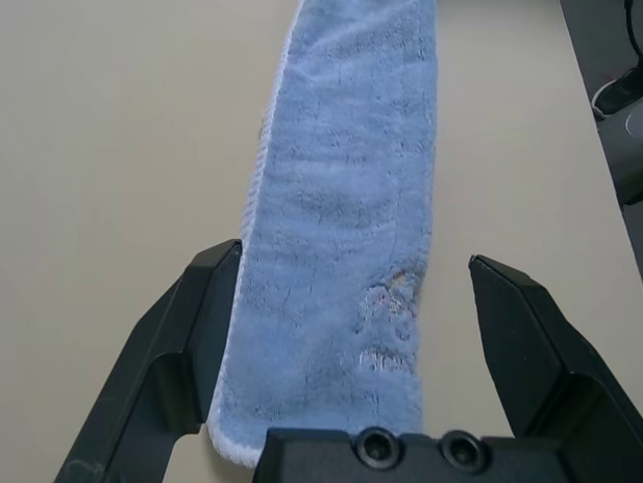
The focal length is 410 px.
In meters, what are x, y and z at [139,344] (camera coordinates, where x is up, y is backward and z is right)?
(-0.020, -0.079, -0.035)

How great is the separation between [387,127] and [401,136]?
11 millimetres

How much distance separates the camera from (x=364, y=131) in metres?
0.249

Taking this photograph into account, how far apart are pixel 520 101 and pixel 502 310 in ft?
0.683

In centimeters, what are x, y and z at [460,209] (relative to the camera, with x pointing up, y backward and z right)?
(1.9, -23.6, 8.0)

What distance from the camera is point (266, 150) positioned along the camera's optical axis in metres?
0.257

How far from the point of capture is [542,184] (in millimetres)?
236

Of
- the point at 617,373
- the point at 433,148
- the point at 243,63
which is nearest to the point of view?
the point at 617,373

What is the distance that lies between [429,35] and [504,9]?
78 mm

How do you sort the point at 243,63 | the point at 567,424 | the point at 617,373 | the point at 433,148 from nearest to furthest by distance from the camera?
the point at 567,424 → the point at 617,373 → the point at 433,148 → the point at 243,63

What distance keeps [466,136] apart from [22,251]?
29.1 cm

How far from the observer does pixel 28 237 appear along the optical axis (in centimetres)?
26.6

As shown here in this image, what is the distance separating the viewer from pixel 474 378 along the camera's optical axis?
198 millimetres

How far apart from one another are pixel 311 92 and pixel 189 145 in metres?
0.090

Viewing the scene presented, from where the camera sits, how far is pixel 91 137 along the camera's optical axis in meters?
0.294

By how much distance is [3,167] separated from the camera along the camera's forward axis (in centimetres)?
29.3

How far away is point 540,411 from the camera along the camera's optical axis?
0.085m

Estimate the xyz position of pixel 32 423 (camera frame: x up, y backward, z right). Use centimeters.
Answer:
(-9.6, -21.6, -15.2)

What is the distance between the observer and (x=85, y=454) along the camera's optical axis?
0.199 ft

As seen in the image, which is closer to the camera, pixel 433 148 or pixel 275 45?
pixel 433 148

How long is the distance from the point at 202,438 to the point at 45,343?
11.0 cm

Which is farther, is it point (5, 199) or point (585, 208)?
point (5, 199)
